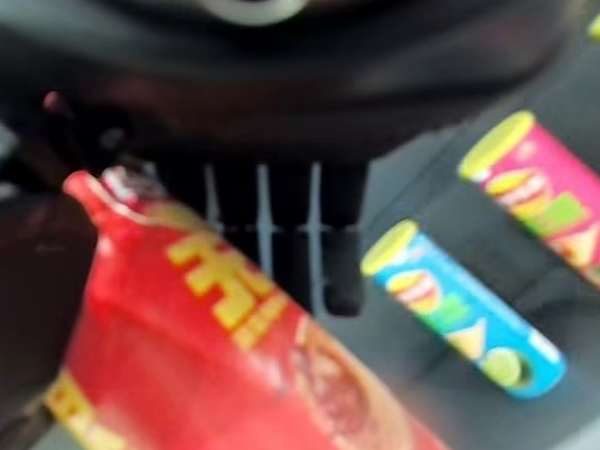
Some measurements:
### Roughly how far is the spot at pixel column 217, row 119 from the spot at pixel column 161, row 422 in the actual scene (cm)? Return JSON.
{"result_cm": 5.8}

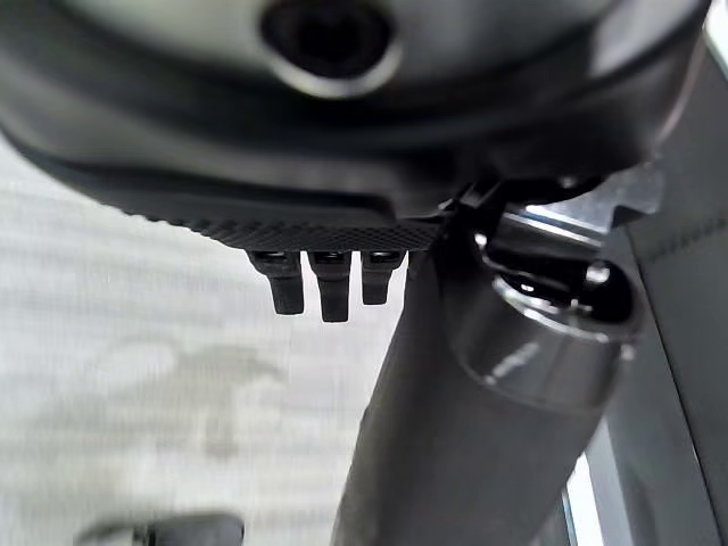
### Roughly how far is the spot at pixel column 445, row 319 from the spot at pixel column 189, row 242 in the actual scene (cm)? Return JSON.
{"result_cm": 61.3}

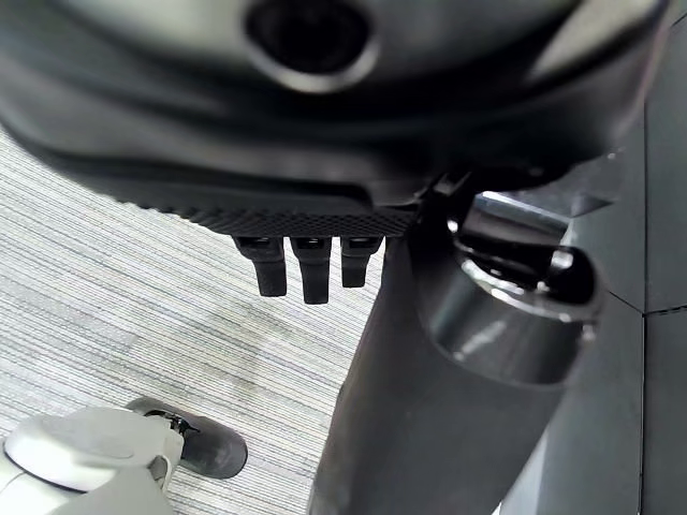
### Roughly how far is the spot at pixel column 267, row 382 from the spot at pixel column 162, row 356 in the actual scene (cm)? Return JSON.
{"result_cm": 17.3}

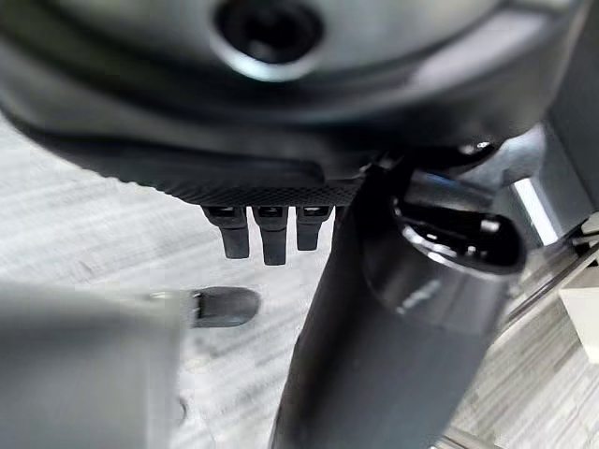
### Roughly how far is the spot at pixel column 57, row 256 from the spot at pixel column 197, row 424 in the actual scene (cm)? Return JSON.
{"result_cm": 42.2}

